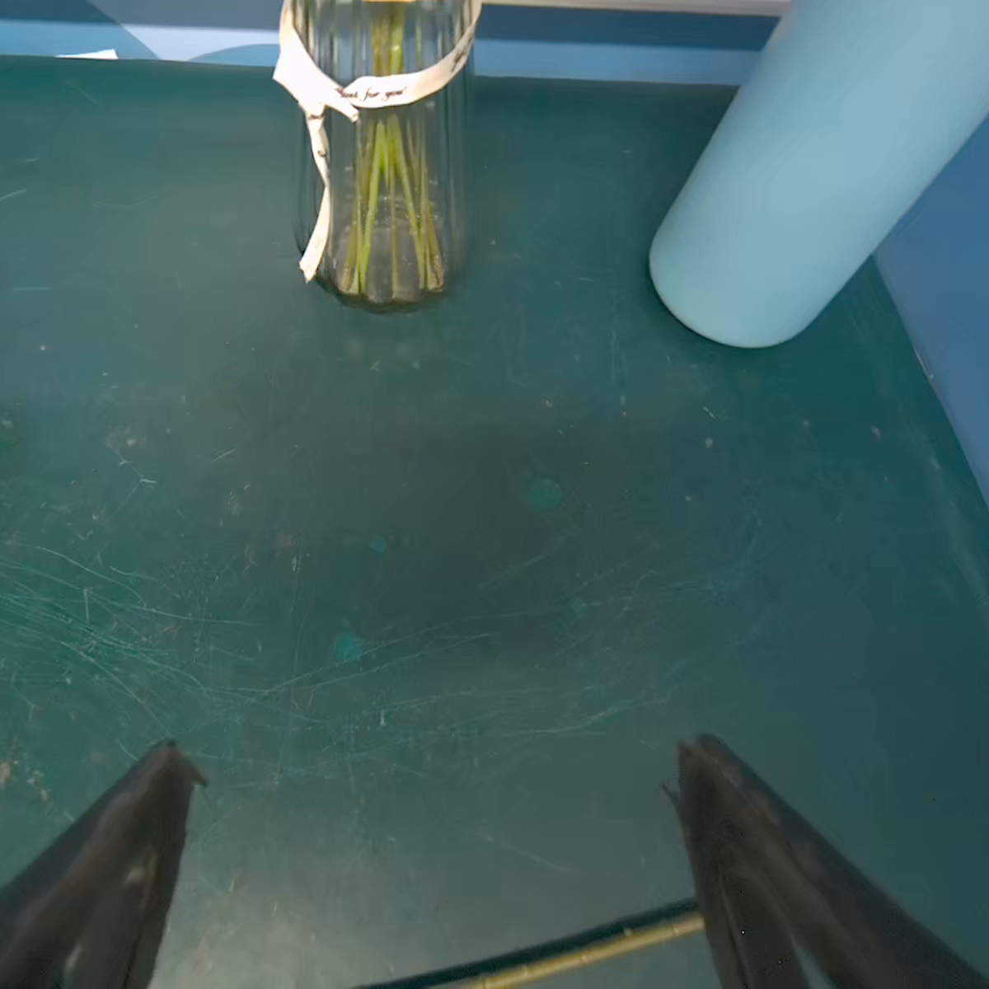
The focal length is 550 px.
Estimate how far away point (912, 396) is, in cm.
32.8
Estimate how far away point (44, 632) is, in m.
0.247
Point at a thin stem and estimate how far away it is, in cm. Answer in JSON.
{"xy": [604, 952], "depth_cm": 21.1}
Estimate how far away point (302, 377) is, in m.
0.312
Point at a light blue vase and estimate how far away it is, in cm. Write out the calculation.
Location: (812, 171)
Endpoints: (757, 61), (921, 196)
Size in the image = sqrt((921 - 757)^2 + (196 - 61)^2) = 212 px
Real size ≈ 9.2 cm
Depth = focal length * real size / size in the image = 550 * 9.2 / 212 = 23.9 cm
